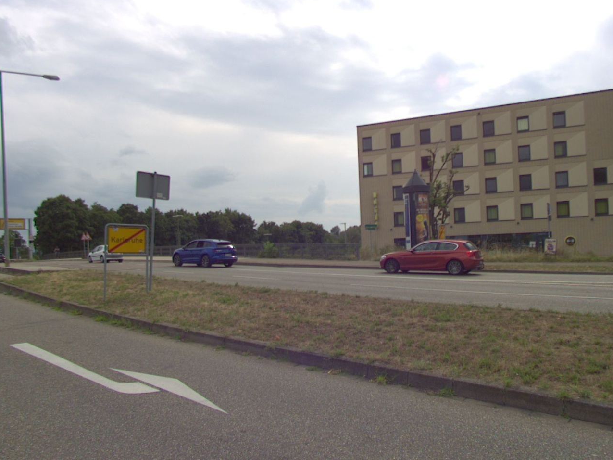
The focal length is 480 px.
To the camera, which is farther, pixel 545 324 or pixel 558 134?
pixel 558 134

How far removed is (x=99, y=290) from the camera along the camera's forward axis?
506 inches

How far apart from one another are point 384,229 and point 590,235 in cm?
1924

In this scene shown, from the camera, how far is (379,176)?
5203cm

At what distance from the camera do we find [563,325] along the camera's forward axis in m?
6.08

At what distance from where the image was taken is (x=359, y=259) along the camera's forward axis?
31465mm

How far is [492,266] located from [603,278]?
3693mm

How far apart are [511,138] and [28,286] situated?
1725 inches

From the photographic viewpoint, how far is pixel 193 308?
935 centimetres

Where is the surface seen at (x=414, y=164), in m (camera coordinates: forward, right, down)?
(50.48, 11.38, -6.70)

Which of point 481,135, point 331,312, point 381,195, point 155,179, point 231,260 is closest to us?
point 331,312

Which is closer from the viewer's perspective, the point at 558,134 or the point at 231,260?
the point at 231,260

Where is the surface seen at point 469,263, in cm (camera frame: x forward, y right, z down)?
(1875, 643, 127)

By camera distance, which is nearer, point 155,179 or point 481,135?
point 155,179

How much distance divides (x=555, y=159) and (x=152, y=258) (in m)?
43.6

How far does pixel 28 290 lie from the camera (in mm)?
14231

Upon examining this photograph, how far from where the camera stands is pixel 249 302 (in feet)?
31.5

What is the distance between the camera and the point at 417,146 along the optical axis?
50.5 m

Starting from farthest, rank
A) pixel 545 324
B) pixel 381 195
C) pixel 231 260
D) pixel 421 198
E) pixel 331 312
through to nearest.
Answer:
pixel 381 195
pixel 421 198
pixel 231 260
pixel 331 312
pixel 545 324

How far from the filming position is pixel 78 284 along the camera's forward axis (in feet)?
49.5

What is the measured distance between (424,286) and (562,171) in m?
37.6

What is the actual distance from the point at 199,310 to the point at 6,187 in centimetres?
2128

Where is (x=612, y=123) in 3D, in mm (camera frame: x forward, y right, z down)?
(43200, 27657, -9331)
